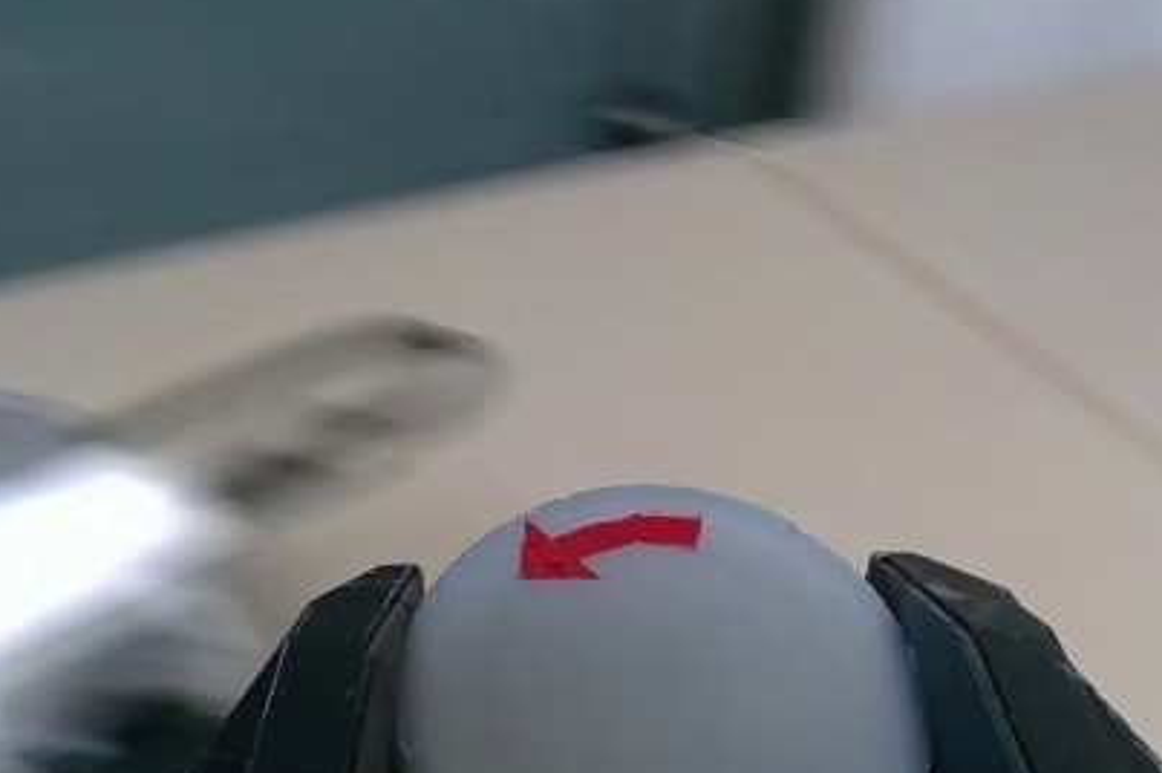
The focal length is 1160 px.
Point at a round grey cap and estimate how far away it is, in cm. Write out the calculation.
Position in the image: (664, 725)
Edge pixels: (402, 739), (924, 739)
Apparent size = 924 - 402 = 522 px
Real size ≈ 4.8 cm
Distance = focal length × real size / apparent size = 1160 × 4.8 / 522 = 10.7 cm
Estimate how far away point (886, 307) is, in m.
0.65
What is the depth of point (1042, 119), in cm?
86.1
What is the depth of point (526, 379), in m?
0.60
